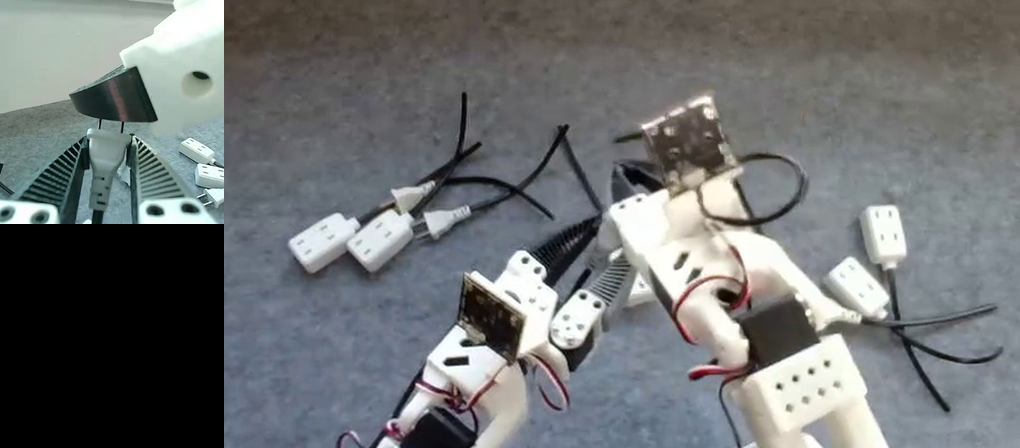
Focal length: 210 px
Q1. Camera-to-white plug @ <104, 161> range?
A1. 117 mm

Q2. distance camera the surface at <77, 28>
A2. 480 mm

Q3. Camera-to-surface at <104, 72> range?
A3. 574 mm

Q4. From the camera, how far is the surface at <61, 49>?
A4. 479 mm

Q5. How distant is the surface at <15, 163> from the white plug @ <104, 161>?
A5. 262 mm

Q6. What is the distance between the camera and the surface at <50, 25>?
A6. 444 mm

